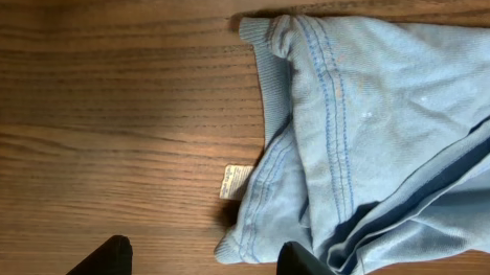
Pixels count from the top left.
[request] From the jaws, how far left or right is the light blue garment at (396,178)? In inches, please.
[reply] 4.7 inches right
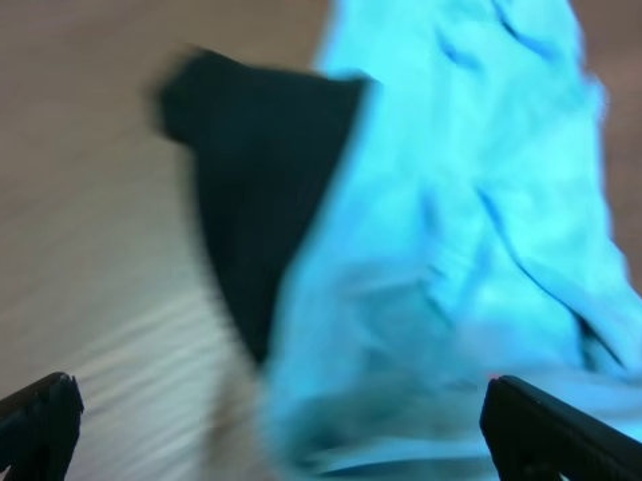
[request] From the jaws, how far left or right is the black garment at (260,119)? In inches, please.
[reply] 0.5 inches left
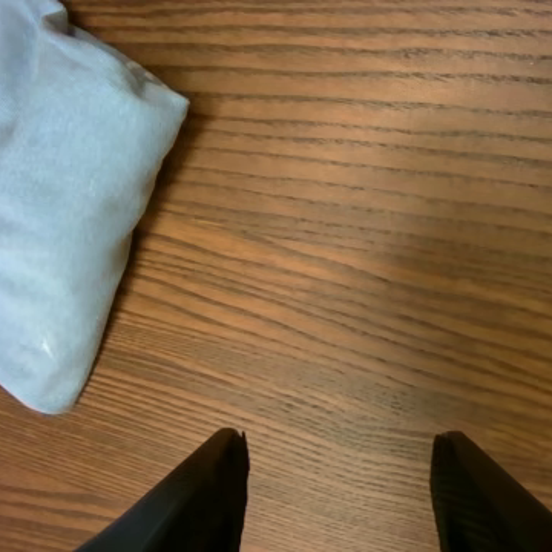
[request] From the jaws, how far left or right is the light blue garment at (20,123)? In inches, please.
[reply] 4.9 inches left
